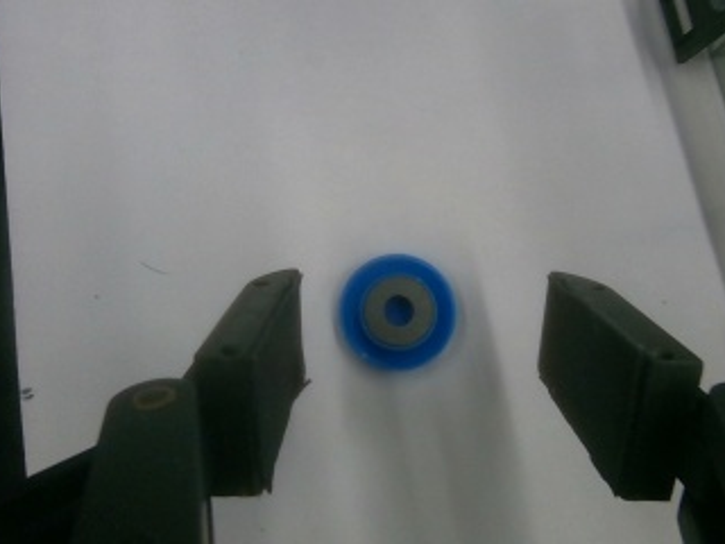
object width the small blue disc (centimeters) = 3
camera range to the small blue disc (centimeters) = 13
